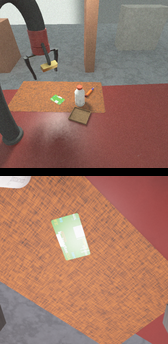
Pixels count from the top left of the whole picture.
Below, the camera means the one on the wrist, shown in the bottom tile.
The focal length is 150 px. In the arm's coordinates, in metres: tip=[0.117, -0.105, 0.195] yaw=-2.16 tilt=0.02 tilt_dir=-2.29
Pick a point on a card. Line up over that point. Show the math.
Card: at (71, 236)
Spot straight below the gripper: (91, 234)
Error right in the picture ≈ -0.040 m
Error up in the picture ≈ -0.004 m
Picture right, in the arm's axes = (cos(yaw), sin(yaw)) = (cos(-2.16), sin(-2.16)) = (-0.556, -0.831)
Picture up, in the arm's axes = (-sin(yaw), cos(yaw)) = (0.831, -0.556)
Move = error right × picture right + error up × picture up = -0.040 × (-0.556, -0.831) + (-0.004) × (0.831, -0.556) = (0.019, 0.035) m
Goal = tip + move = (0.117, -0.105) + (0.019, 0.035) = (0.136, -0.070) m
Distance to move = √(0.019² + 0.035²) = 0.040 m
Already lined up (within 0.02 m)? 0.040 ≥ 0.02, so no
